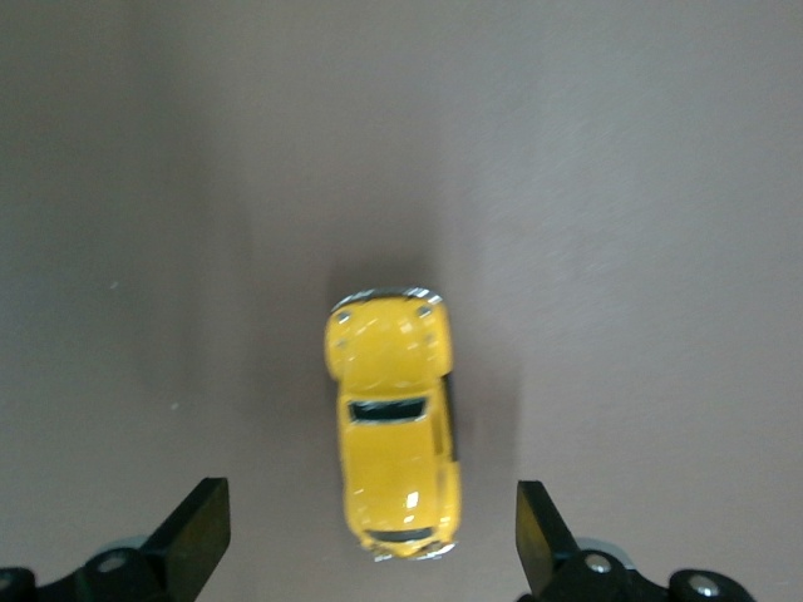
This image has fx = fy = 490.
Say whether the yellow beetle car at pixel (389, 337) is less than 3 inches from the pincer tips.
Yes.
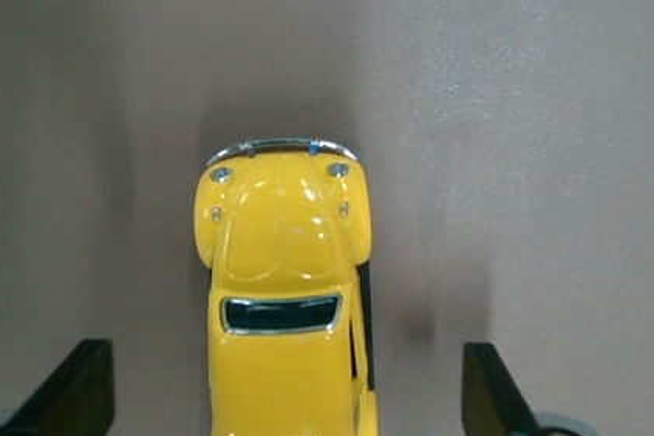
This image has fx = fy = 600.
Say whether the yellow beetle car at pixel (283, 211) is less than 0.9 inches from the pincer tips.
No.
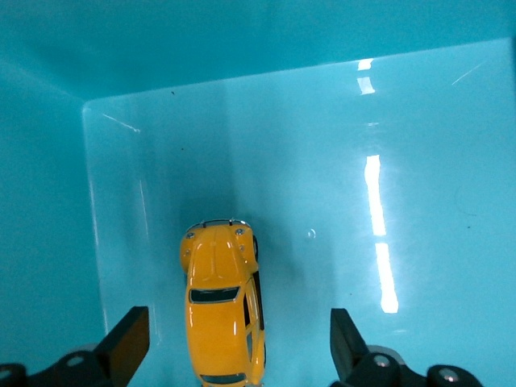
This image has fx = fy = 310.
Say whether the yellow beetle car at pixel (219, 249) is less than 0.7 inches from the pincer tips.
No.
